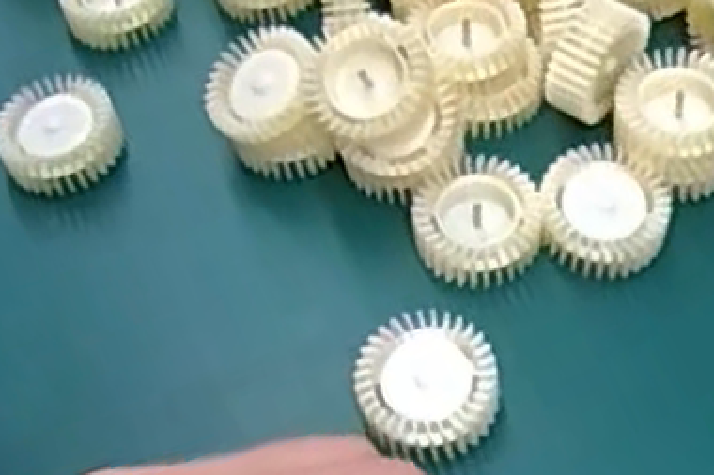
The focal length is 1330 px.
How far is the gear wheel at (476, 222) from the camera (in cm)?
33.1
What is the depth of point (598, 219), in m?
0.320
